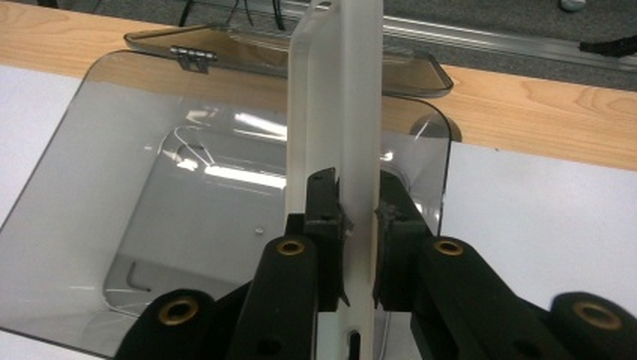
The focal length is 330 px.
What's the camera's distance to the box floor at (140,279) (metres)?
Depth: 0.259m.

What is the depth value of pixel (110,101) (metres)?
It's about 0.229m away.

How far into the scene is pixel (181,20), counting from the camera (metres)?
Estimated at 1.162m.

